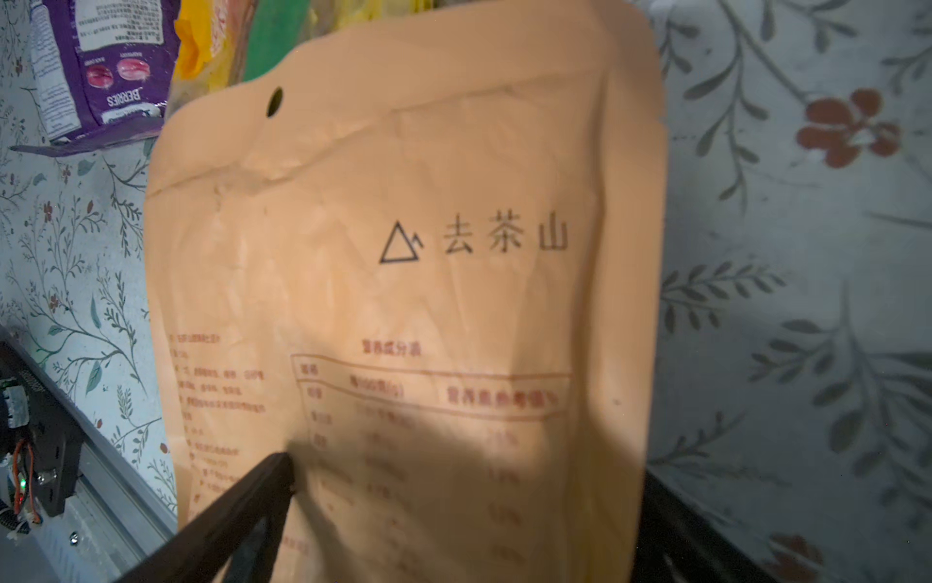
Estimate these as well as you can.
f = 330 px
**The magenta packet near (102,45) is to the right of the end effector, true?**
no

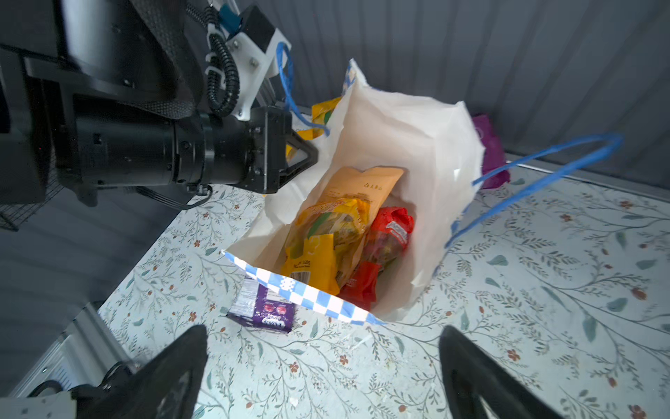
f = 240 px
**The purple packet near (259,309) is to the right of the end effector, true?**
no

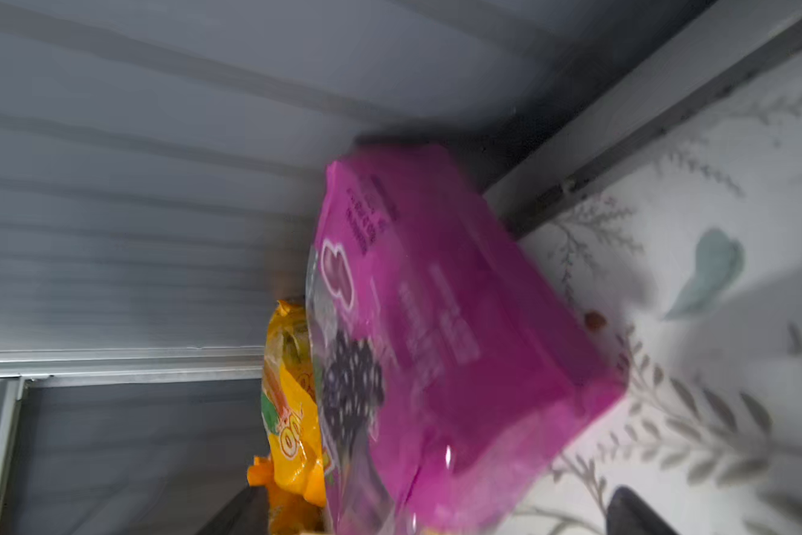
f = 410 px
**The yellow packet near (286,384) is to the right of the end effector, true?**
no

